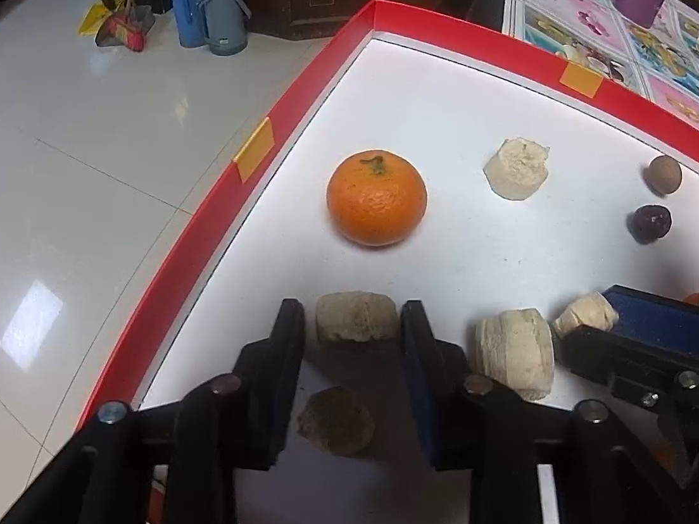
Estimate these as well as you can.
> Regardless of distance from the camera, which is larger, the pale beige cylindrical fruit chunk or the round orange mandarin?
The round orange mandarin
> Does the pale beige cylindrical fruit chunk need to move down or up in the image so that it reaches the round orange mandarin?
Up
